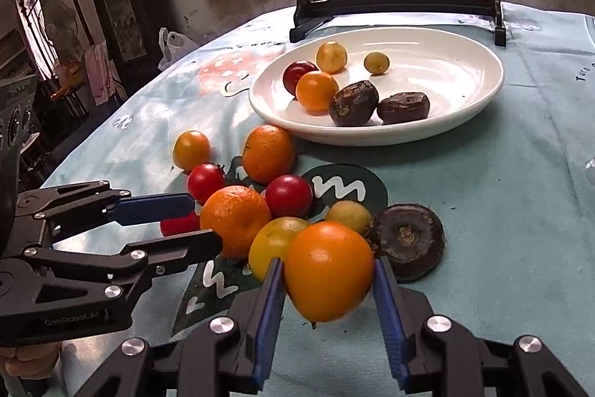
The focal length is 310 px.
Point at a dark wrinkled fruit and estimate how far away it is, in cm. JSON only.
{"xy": [354, 105], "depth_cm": 24.0}
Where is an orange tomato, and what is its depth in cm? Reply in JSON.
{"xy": [328, 269], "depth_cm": 10.7}
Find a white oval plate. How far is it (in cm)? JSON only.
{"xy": [457, 71], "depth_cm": 30.4}
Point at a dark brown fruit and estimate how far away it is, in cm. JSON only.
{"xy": [406, 235], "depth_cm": 16.1}
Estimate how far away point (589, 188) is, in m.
0.158
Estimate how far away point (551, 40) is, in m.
0.343
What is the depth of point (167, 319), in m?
0.167
